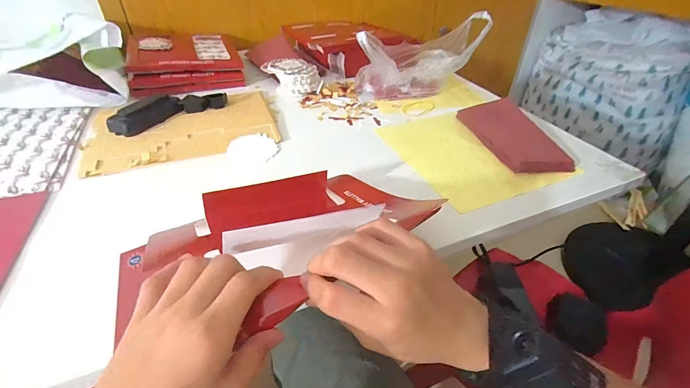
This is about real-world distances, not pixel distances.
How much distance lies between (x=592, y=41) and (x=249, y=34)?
1188mm

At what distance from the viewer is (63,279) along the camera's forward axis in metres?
0.326

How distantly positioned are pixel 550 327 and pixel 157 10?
1.005 meters

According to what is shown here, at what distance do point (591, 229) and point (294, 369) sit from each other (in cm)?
121.1

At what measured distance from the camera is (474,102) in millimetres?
623

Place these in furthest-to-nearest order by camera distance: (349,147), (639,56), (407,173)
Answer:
1. (639,56)
2. (349,147)
3. (407,173)

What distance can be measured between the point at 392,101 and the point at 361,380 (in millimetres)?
465

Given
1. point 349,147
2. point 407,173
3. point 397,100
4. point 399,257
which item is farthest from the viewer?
point 397,100

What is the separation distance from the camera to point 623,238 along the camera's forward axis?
1098 millimetres

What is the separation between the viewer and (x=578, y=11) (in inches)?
47.26

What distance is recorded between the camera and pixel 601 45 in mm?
1118

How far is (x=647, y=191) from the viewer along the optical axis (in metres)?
1.181

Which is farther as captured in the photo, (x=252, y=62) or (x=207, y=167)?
(x=252, y=62)

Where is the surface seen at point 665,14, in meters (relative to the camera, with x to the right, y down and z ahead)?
(0.942, -0.527, 0.972)

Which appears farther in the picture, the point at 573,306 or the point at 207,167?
the point at 573,306

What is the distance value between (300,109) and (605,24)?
3.972 feet

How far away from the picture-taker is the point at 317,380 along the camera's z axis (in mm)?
338

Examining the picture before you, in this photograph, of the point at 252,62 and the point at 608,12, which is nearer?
the point at 252,62

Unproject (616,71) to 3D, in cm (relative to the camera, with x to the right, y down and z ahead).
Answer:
(87.4, -39.3, 106.4)

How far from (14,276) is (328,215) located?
0.303 meters

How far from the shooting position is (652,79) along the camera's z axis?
1002 millimetres

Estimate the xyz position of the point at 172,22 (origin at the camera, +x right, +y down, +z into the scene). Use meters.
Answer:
(-0.393, -0.392, 0.781)

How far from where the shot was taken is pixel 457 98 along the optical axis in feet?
2.097
